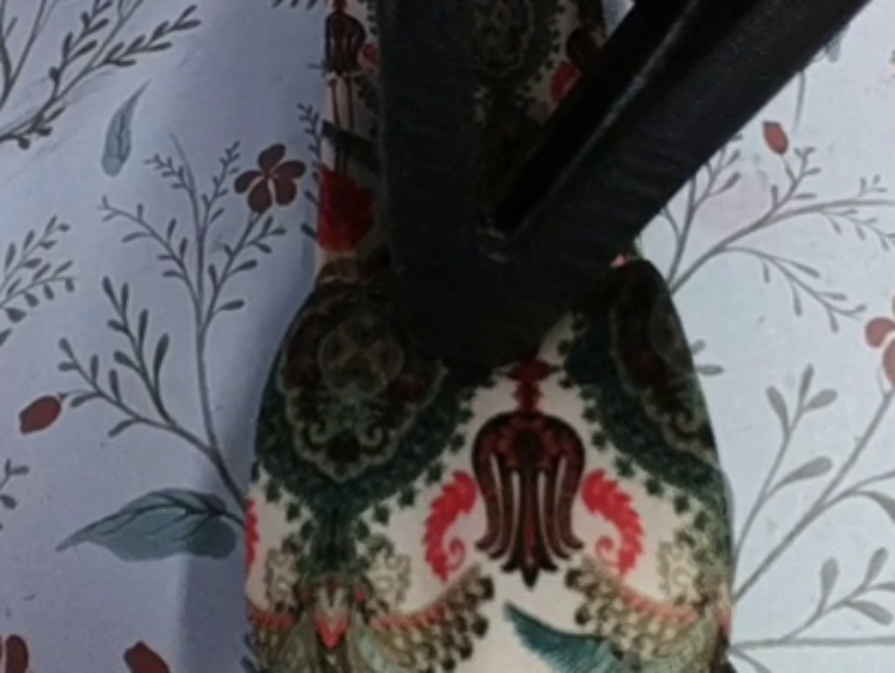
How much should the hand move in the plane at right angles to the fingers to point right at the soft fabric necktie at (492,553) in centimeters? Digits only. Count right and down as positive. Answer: -0.1, -3.1
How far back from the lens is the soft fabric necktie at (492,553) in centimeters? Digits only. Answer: 6.6
